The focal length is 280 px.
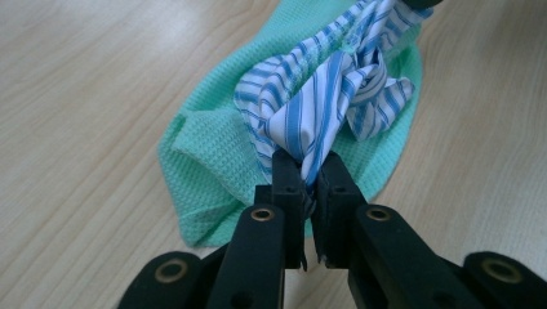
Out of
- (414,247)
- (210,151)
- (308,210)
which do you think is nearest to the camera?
(414,247)

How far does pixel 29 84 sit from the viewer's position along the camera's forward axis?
0.199 m

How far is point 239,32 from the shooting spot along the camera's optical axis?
0.204m

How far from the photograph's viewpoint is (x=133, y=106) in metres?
0.183

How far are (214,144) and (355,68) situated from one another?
66mm

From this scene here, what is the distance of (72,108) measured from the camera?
18.6 centimetres

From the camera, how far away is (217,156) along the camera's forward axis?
0.123 metres

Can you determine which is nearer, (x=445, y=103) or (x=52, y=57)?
(x=445, y=103)

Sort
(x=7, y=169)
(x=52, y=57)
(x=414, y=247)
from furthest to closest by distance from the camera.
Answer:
(x=52, y=57), (x=7, y=169), (x=414, y=247)

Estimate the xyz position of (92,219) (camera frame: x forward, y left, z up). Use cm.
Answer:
(15.3, 10.0, -3.6)

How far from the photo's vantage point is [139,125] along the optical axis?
17.6 cm

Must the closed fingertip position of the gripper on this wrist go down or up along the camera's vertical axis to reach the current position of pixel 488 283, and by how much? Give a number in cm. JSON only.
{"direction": "down", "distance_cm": 1.7}

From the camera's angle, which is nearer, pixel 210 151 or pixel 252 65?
pixel 210 151

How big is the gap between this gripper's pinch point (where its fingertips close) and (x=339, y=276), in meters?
0.057

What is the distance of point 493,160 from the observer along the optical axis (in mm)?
149

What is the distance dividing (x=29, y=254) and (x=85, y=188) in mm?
42

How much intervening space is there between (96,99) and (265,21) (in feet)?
0.429

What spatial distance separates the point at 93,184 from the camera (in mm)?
162

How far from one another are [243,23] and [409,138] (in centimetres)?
14.2

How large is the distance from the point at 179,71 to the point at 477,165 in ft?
0.624

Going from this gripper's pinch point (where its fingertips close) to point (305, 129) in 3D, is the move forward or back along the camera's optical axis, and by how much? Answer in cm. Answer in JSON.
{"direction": "back", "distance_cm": 2.0}

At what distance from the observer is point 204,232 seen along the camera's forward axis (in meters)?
0.140

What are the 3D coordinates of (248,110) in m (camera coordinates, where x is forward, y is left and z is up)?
(0.132, 0.012, 0.021)

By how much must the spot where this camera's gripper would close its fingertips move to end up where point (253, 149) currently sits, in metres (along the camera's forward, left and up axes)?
(0.021, 0.019, 0.010)

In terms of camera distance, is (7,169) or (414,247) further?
(7,169)

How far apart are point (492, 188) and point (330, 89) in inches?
4.39

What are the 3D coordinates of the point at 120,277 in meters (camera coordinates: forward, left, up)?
(0.139, 0.077, -0.062)
